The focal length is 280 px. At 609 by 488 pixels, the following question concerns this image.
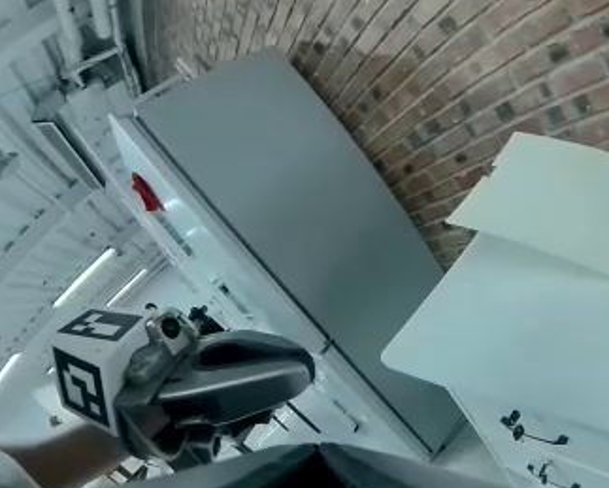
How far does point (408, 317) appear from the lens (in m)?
0.870

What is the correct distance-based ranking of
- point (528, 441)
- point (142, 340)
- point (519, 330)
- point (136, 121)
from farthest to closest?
point (136, 121) → point (528, 441) → point (519, 330) → point (142, 340)

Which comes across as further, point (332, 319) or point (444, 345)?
point (332, 319)

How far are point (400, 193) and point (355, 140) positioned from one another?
0.247 m

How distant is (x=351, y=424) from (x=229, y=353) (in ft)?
4.446

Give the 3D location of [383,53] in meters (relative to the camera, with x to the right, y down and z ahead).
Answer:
(0.204, -0.531, 0.727)

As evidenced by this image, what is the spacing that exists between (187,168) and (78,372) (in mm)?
650

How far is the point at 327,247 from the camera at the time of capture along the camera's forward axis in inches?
31.97

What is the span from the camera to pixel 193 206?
27.76 inches

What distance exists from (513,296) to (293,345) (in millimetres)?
322

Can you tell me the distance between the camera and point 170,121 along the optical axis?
730 mm

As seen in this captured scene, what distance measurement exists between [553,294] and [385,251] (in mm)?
615

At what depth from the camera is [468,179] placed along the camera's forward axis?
0.765 meters

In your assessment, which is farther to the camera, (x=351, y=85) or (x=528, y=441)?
(x=351, y=85)

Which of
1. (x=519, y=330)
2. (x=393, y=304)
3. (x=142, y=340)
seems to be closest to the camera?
(x=142, y=340)

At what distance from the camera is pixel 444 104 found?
0.692 m

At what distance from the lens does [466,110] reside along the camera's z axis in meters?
0.654

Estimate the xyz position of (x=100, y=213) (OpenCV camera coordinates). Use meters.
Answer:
(-2.734, -0.509, 3.510)

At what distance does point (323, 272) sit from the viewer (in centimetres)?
79.2

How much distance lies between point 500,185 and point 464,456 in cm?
94.8

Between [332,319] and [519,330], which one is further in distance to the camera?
[332,319]

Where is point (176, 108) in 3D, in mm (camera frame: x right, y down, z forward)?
(-346, -378, 744)

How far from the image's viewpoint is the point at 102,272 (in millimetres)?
3947
